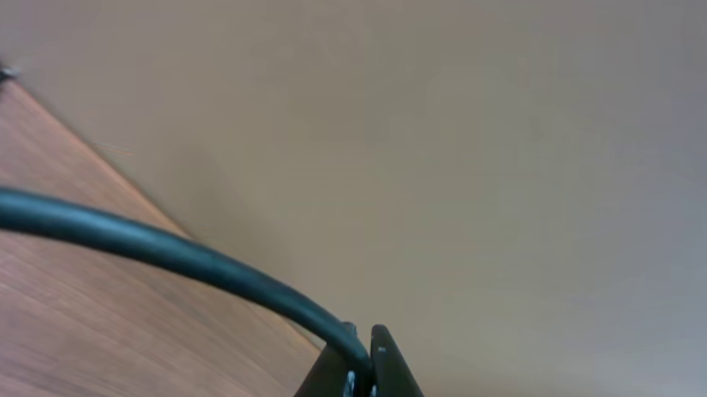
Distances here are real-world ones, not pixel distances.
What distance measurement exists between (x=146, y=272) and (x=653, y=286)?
0.67 m

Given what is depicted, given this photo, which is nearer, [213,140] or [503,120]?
[503,120]

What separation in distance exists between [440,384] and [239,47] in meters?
0.71

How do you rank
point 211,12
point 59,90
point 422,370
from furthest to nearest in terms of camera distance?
point 422,370 > point 59,90 > point 211,12

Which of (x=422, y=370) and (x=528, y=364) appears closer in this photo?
(x=528, y=364)

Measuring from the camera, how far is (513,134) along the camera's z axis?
0.39 metres

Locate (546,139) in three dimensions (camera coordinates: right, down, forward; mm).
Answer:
(197, -61, 391)

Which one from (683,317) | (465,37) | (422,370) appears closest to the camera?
(465,37)

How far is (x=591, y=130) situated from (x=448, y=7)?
0.19 m

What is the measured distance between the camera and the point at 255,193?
0.50 meters

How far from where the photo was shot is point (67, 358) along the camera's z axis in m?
0.40

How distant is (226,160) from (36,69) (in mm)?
219

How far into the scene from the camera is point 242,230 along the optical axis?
0.56 m

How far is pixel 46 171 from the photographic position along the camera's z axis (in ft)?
1.44

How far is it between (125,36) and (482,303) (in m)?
0.56

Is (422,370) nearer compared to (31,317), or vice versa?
(31,317)

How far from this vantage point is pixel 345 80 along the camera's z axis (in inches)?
15.10

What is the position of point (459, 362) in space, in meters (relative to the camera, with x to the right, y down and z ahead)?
(0.196, 0.302, 0.698)

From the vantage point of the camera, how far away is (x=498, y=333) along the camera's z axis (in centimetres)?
62.1

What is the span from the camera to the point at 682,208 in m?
0.42

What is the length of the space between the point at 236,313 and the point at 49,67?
1.271 ft

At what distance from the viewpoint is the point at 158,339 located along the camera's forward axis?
1.572 ft

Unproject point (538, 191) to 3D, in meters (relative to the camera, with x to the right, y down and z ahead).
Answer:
(0.211, -0.007, 0.433)
